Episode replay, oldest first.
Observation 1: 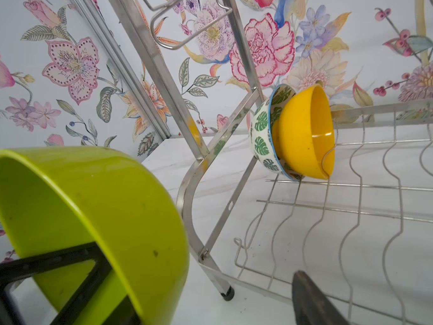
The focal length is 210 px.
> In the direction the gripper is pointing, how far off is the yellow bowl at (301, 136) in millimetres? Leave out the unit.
154
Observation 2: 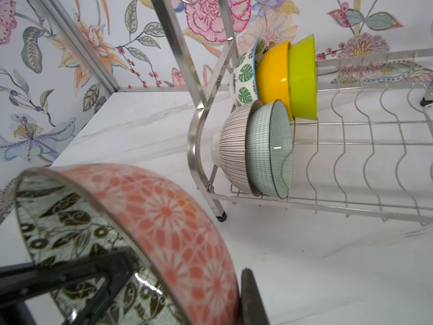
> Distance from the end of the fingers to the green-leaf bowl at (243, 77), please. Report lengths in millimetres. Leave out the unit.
262
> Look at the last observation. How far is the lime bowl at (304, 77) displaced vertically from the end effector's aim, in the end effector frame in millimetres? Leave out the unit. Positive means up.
56
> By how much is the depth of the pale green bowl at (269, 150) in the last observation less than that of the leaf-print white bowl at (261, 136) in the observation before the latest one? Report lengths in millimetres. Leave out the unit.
39
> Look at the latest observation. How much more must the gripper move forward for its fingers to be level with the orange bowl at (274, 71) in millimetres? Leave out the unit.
245
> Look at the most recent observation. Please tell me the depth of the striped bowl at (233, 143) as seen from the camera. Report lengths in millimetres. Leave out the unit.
230
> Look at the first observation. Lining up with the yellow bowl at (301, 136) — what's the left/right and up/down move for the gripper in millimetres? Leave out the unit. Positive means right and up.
88, 8
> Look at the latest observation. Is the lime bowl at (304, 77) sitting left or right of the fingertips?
right
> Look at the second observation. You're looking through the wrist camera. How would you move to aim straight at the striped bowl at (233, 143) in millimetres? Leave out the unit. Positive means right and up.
13, 1
